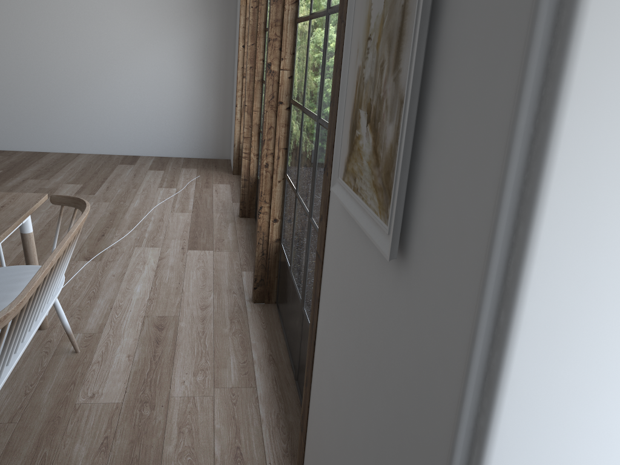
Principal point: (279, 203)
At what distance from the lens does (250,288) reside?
3.58m

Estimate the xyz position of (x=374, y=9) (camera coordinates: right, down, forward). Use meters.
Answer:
(0.17, -0.35, 0.97)

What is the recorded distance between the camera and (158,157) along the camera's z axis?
7.49 meters

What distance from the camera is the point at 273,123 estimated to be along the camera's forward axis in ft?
10.1

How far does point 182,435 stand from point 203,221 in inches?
111

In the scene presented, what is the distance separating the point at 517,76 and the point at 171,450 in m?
2.03

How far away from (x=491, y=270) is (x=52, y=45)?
24.4 feet

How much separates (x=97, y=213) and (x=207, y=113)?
9.67ft

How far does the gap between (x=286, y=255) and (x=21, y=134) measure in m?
5.61

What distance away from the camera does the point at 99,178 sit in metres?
6.12

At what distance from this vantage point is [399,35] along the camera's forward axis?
0.83 metres

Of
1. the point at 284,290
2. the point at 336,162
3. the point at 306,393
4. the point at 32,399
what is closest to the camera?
the point at 336,162

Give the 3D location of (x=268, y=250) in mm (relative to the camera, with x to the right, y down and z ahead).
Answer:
(-64, 289, 3284)

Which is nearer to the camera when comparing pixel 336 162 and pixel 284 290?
pixel 336 162

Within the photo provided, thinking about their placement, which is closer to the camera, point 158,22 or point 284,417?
point 284,417

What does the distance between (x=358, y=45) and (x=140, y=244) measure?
11.4 feet

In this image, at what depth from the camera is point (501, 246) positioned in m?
0.56

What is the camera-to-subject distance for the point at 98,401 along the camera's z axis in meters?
2.37

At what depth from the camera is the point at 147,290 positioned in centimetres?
345

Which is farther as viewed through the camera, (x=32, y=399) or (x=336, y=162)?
(x=32, y=399)

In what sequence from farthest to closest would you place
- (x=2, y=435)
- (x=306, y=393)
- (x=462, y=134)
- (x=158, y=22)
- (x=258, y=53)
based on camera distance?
1. (x=158, y=22)
2. (x=258, y=53)
3. (x=2, y=435)
4. (x=306, y=393)
5. (x=462, y=134)

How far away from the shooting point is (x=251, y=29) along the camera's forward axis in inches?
181

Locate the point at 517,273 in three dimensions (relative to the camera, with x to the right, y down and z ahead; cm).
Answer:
(24, 7, 55)
